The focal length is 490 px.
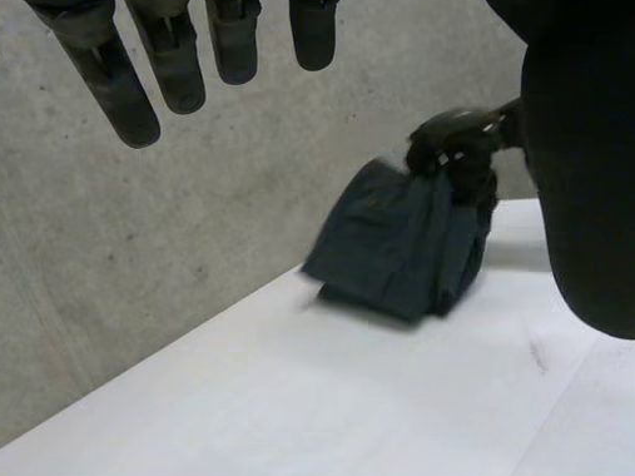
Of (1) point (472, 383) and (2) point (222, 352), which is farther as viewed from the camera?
(2) point (222, 352)

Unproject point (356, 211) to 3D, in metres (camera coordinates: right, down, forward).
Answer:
(0.048, -0.033, 0.609)

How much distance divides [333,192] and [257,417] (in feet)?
1.85

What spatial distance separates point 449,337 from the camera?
494 mm

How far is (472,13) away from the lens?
4.184 ft

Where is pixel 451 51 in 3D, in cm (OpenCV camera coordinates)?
(33.0, -45.7, 121.4)

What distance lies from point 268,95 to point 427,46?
496mm

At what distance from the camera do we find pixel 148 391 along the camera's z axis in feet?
1.96

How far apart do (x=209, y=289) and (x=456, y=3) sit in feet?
3.13

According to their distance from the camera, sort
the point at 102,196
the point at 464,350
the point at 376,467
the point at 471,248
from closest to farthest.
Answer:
the point at 376,467, the point at 464,350, the point at 471,248, the point at 102,196

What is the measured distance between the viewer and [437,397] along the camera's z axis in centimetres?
41.0

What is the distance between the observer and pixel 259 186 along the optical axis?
0.84 m

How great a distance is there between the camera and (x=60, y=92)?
0.64 metres

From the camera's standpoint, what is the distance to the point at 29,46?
618 mm

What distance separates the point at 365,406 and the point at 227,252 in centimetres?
43.3

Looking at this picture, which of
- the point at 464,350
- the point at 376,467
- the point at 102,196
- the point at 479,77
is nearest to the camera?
the point at 376,467

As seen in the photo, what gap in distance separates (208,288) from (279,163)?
25.4 cm

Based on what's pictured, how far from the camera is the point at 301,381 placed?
50.5 centimetres

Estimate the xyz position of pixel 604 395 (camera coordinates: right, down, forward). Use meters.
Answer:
(0.213, 0.117, 0.353)

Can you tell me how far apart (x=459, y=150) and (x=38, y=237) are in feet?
1.72

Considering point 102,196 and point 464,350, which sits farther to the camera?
point 102,196

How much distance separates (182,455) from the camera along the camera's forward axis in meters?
0.45

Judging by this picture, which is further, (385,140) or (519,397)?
(385,140)
